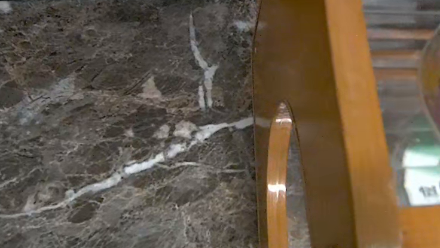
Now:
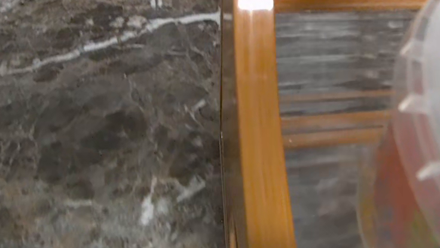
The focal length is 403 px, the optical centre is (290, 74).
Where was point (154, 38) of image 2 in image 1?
[207, 151]
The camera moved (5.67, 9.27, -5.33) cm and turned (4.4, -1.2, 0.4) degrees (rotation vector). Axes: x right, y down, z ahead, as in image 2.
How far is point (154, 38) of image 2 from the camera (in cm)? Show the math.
In image 1: (207, 151)
Lens distortion: small, but non-square pixels can throw off triangulation
Estimated depth ≈ 31.0 cm
